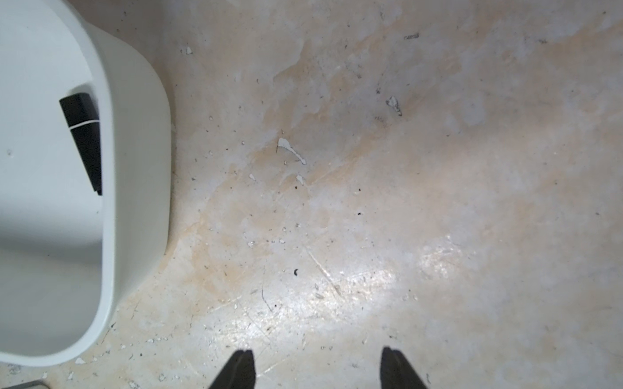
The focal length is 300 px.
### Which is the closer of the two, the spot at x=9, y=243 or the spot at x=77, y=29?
spot at x=77, y=29

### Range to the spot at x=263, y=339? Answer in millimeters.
202

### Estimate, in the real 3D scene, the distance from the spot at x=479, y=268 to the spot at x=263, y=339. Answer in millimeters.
145

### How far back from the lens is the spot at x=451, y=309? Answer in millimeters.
187

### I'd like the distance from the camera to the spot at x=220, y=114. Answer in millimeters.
179

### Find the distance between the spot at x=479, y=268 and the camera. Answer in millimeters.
181

